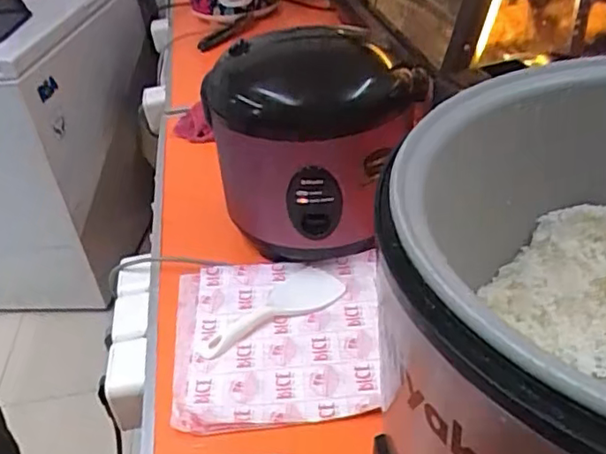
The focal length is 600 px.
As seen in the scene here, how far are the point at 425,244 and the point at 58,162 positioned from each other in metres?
1.404

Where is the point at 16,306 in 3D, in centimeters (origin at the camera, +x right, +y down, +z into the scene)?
(-85.3, 23.5, 180.0)

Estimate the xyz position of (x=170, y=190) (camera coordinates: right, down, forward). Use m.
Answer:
(-0.271, -0.075, 1.231)

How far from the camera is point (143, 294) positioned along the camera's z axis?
77.0cm

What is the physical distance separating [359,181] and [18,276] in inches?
52.72

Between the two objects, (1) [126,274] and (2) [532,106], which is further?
(1) [126,274]

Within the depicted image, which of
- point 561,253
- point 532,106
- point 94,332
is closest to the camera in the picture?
point 532,106

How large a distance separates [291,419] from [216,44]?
41.48 inches

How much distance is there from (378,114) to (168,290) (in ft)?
1.124

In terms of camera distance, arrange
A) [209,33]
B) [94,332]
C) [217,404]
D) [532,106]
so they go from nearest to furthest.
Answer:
[532,106], [217,404], [209,33], [94,332]

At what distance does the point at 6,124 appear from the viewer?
1377mm

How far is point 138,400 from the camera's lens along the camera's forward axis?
2.126 feet

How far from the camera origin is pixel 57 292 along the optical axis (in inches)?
69.05

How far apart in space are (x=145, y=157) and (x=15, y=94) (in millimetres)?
518

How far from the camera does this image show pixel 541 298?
0.524 meters

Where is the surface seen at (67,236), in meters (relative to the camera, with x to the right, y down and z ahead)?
(-0.612, 0.024, 1.573)

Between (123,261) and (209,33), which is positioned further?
(209,33)

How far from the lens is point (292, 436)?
0.587 metres

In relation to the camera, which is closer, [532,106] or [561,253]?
[532,106]

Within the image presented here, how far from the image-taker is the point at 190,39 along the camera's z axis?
1.477m

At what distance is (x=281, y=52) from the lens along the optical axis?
77.4 cm

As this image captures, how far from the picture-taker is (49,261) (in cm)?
163.7

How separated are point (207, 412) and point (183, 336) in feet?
0.388
